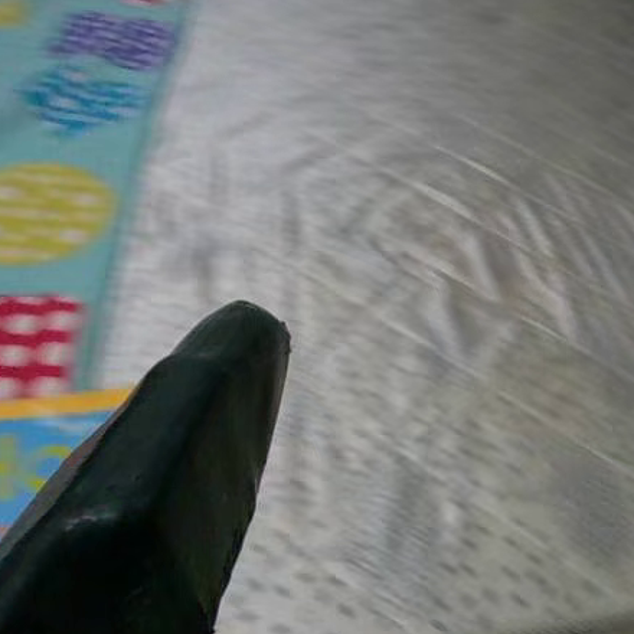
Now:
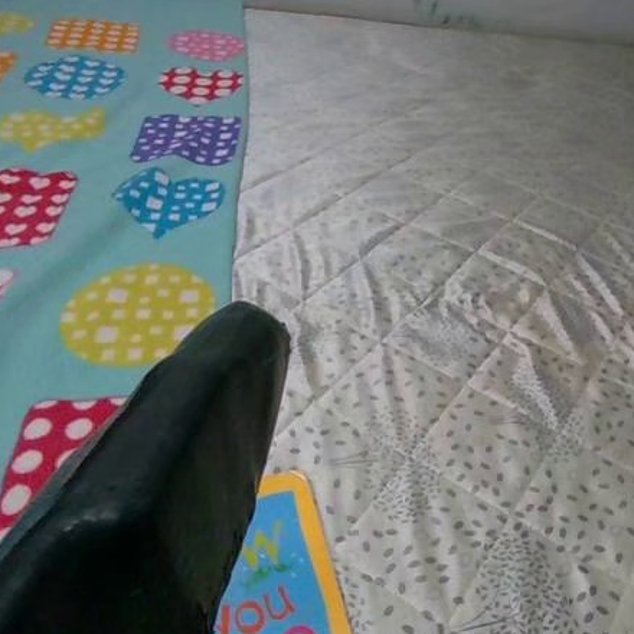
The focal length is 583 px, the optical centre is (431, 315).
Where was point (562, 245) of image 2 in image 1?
[502, 183]
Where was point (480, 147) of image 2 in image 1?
[434, 79]
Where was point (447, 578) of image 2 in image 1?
[310, 501]
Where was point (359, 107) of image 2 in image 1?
[311, 26]
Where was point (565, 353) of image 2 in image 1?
[482, 290]
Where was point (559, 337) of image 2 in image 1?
[479, 274]
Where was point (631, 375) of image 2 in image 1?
[546, 316]
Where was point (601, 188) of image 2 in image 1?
[555, 130]
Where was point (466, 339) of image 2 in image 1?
[378, 268]
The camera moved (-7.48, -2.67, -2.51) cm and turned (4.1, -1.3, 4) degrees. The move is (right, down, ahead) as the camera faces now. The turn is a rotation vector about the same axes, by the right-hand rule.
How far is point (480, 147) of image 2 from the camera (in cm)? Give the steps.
In image 1: (434, 79)
Lens distortion: small
Corrected for the turn = (434, 79) rotated by (-4.1, 1.3, -4) degrees = (432, 126)
Disparity in x = 432 - 480 = -48 px
Pixels from centre = 432 - 431 = 1 px
Depth = (focal length · move right - pixels from centre · move ahead) / disparity = (583 · (-7.48) - 1 · (-2.51)) / (-48) = (-4360.84 - (-2.51)) / (-48) = -4358.33 / (-48) = 90.8 cm
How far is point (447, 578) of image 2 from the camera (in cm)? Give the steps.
In image 1: (310, 501)
Lens distortion: small
Corrected for the turn = (310, 501) rotated by (-4.1, 1.3, -4) degrees = (336, 555)
Disparity in x = 336 - 447 = -111 px
Pixels from centre = 336 - 431 = -95 px
Depth = (focal length · move right - pixels from centre · move ahead) / disparity = (583 · (-7.48) - (-95) · (-2.51)) / (-111) = (-4360.84 - 238.45) / (-111) = -4599.29 / (-111) = 41.4 cm
